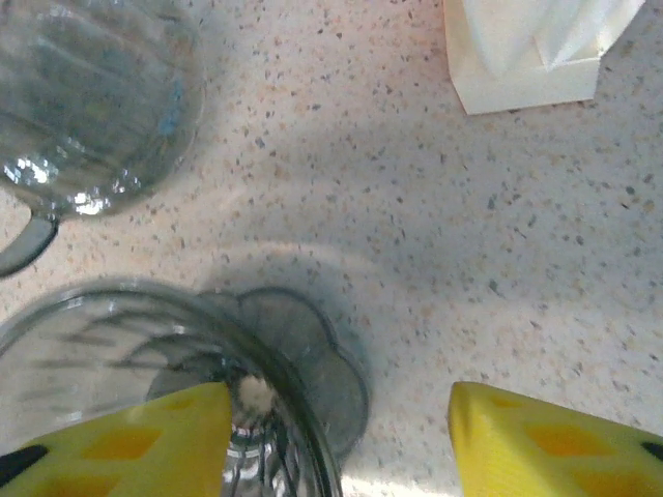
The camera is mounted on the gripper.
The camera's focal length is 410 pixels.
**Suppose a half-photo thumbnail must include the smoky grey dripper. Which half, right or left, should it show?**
Left.

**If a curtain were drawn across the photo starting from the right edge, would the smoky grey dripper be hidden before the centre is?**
No.

